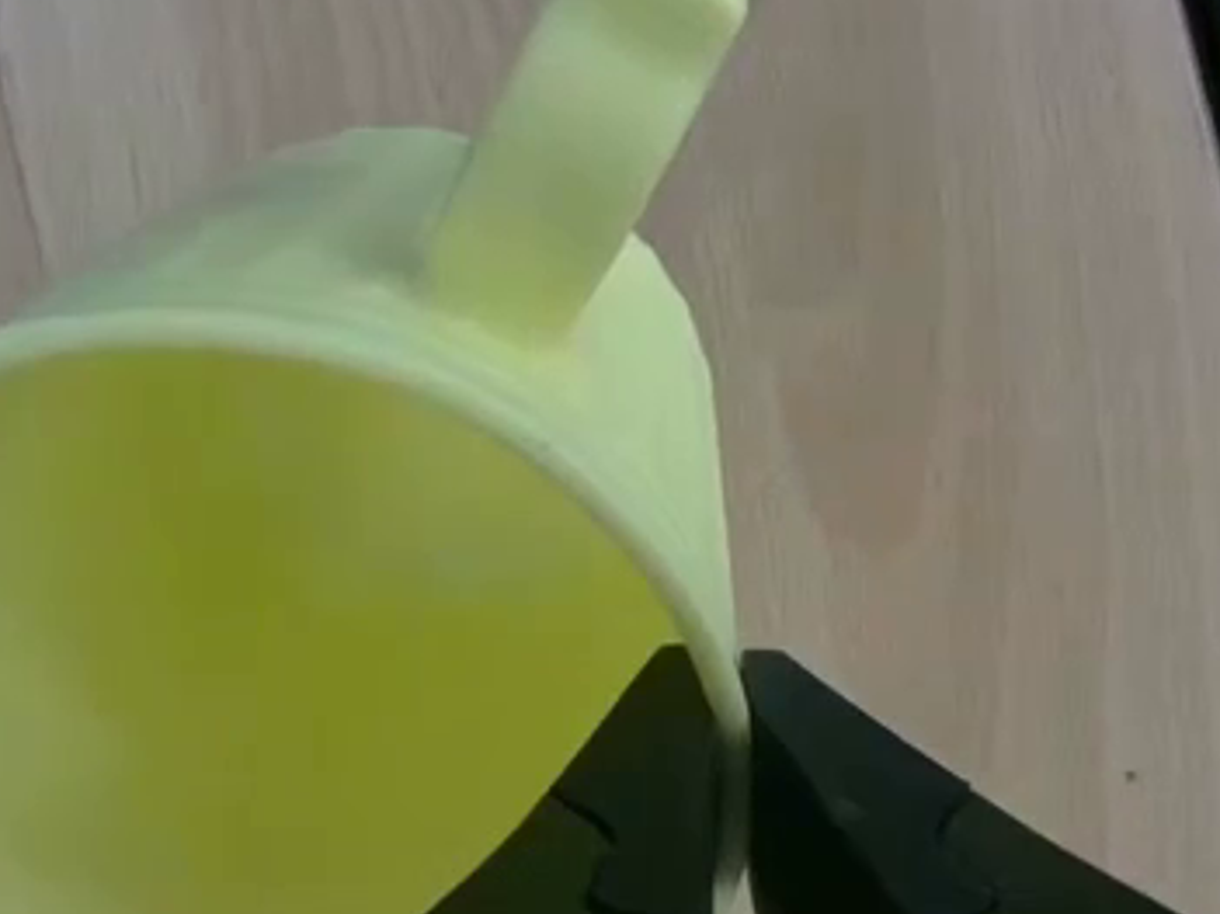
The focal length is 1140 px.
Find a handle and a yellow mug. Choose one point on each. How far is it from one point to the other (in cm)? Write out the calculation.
Handle: at (582, 137), depth ≈ 8.3 cm
Yellow mug: at (224, 571), depth ≈ 13.9 cm
Gap across the image ≈ 5.8 cm
Depth gap = 13.9 − 8.3 = 5.6 cm
Straight-line distance = √(gap across the image² + depth gap²) = √(5.8² + 5.6²) = 8.1 cm
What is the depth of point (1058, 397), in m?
0.188
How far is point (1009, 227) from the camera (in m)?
0.188
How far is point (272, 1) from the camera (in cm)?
19.0
